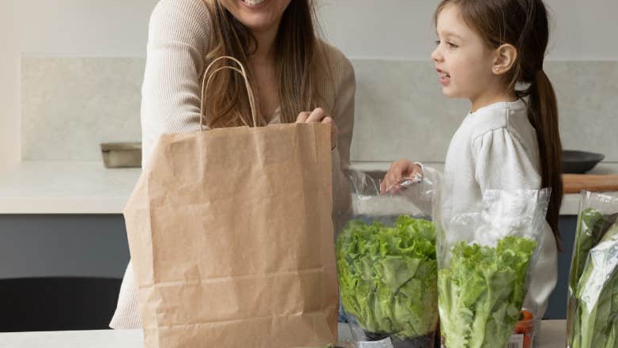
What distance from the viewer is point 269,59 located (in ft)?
6.28

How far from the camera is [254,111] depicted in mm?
1387

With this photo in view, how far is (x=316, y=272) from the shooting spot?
55.8 inches

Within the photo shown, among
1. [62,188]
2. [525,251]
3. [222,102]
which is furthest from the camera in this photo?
[62,188]

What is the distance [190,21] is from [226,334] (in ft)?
1.99

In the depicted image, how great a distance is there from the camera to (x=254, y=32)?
1.90 m

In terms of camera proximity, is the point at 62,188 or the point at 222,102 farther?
the point at 62,188

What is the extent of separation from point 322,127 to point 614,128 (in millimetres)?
2092

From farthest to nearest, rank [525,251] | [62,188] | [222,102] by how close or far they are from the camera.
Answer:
[62,188] > [222,102] > [525,251]

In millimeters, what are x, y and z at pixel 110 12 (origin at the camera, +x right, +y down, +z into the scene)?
(-572, -466, 3195)

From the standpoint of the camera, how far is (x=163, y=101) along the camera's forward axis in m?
1.70

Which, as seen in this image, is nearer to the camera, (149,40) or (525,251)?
(525,251)

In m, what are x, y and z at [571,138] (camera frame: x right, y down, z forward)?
(0.79, -0.11, 3.30)

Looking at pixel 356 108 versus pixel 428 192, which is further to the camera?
pixel 356 108

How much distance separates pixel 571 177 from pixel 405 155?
54 centimetres

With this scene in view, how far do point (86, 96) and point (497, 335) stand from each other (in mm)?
2187

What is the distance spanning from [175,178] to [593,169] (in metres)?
2.01

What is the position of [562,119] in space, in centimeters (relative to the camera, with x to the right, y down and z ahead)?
(76, -16, 330)

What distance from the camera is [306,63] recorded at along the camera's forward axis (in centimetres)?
191

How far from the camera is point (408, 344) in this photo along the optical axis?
4.55ft

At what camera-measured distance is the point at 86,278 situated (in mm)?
2012

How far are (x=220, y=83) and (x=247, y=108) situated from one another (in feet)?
0.22

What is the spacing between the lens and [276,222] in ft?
4.56
